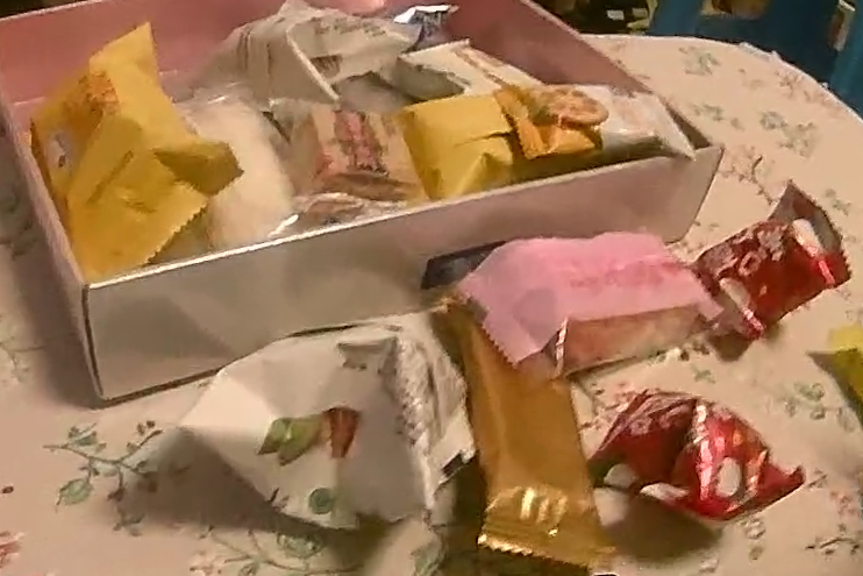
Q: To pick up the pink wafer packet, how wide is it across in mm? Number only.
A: 42
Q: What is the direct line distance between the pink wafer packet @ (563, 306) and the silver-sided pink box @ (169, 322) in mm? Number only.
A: 117
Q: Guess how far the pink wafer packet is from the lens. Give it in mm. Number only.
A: 252
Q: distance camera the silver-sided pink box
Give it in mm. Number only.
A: 250
